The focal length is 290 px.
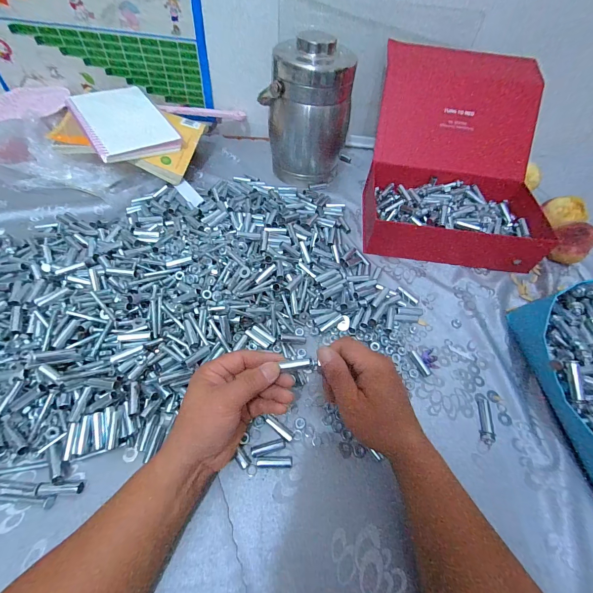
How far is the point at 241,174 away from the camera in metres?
0.650

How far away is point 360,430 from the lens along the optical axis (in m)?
0.275

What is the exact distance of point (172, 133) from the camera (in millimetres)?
569

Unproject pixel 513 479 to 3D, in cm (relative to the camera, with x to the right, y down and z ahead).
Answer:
(25.3, 21.4, 34.1)

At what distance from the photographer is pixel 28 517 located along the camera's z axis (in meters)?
0.293

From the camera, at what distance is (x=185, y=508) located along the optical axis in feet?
0.877

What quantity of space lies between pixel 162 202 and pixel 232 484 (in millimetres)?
487

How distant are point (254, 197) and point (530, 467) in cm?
57.8

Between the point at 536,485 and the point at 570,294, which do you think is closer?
the point at 536,485

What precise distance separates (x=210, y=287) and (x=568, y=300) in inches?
19.24

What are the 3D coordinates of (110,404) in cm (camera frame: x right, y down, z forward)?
(-21.6, 12.6, 33.8)

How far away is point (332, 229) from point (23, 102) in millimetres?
741

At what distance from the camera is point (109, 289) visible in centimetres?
40.9

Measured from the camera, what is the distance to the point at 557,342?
0.365m

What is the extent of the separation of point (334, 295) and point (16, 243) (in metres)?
0.522

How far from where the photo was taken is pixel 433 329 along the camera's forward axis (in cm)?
45.1

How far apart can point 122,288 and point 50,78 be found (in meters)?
0.600

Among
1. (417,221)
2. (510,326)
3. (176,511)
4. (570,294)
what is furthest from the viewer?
(417,221)

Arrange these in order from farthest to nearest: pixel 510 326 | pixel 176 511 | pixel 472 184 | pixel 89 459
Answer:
pixel 472 184, pixel 510 326, pixel 89 459, pixel 176 511

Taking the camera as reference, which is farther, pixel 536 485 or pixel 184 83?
pixel 184 83

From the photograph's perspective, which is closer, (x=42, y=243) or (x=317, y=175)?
(x=42, y=243)

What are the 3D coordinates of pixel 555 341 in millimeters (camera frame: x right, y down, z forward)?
(325, 57, 367)

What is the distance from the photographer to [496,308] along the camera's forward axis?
476 millimetres
